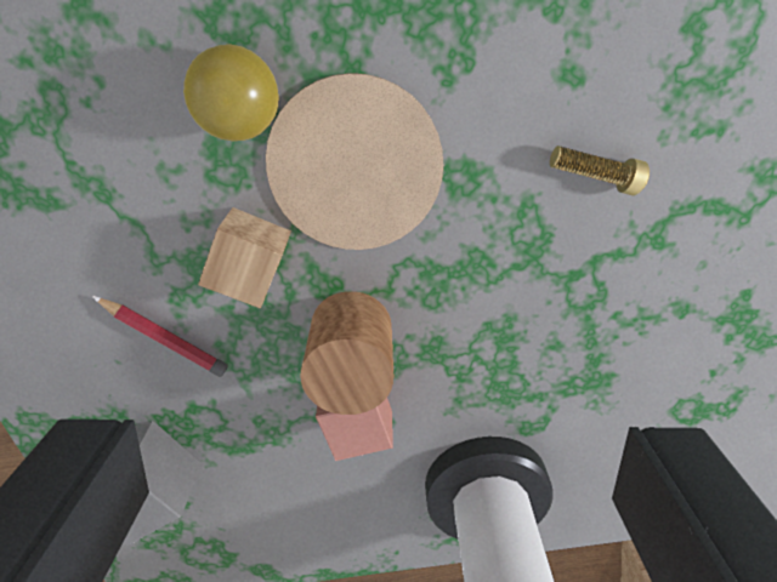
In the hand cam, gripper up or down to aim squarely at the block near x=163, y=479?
In the picture, down.
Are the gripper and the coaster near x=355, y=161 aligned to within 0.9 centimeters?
no
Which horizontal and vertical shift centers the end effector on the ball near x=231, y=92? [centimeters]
6.7 centimeters left and 5.3 centimeters up, then it's aligned.
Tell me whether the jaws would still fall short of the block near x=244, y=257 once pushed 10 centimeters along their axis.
yes
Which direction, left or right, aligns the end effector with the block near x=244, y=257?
Confirmed: left.
